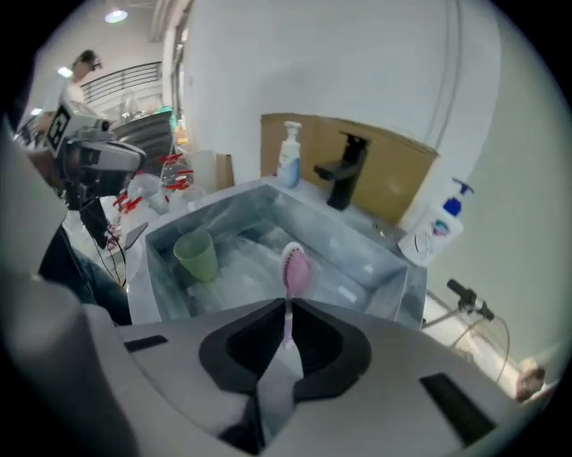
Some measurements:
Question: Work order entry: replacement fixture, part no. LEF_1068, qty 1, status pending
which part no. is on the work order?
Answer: The part number on the work order is LEF_1068.

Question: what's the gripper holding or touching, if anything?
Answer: A pink and white toothbrush

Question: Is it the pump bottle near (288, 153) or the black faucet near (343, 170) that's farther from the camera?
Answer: The pump bottle.

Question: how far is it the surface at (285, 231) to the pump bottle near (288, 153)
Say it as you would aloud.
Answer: Twenty-three centimetres.

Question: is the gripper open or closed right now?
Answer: Closed on an object

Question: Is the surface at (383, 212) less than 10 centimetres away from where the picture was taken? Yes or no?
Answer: No.

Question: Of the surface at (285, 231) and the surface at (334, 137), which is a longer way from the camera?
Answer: The surface at (285, 231).

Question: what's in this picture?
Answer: A wrist-camera view of a gripper with a pink and white toothbrush over a gray sink basin that has a green cup in it, with a black faucet and two pump bottles around it.

